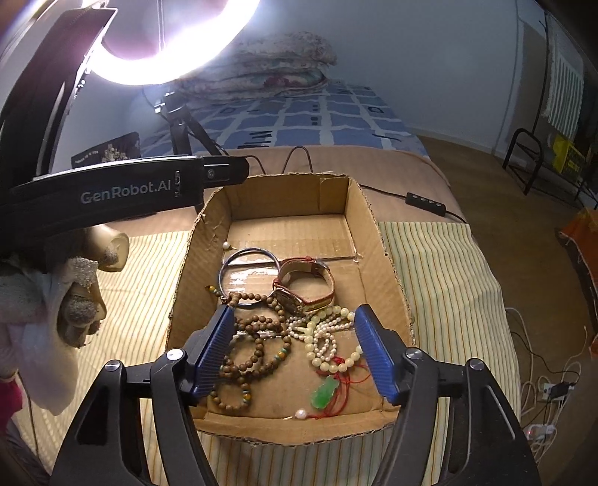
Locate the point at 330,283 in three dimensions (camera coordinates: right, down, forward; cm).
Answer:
(3.5, 3.5, 22.2)

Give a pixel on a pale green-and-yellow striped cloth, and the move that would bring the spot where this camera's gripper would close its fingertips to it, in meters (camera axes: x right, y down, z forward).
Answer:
[441, 276], offset (0.171, -0.004, 0.099)

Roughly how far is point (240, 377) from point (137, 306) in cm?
16.7

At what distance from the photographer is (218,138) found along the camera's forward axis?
0.569m

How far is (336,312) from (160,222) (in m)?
0.308

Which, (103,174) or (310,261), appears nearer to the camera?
(103,174)

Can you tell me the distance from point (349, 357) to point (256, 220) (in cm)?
20.4

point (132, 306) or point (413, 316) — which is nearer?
point (413, 316)

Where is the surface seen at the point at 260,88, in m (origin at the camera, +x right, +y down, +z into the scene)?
(-0.151, -0.710, 0.838)

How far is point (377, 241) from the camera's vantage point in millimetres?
203

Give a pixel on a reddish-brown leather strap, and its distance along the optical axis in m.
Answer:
(318,279), 0.241 m

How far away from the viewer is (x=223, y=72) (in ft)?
2.522

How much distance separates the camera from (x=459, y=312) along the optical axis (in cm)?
19.7

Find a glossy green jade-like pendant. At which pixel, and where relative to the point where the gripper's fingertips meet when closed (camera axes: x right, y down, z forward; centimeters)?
(324, 392), offset (2.3, 8.0, 3.1)

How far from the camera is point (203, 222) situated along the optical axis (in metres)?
0.233

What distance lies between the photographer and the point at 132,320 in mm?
217

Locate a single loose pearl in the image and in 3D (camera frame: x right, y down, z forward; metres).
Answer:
(301, 413), at (0.006, 0.135, 0.153)

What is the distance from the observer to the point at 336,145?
0.485 metres

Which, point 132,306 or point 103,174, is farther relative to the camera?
point 132,306

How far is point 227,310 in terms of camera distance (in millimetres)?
107

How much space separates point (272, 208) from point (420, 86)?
152.0 cm

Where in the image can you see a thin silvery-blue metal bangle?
(248, 254)
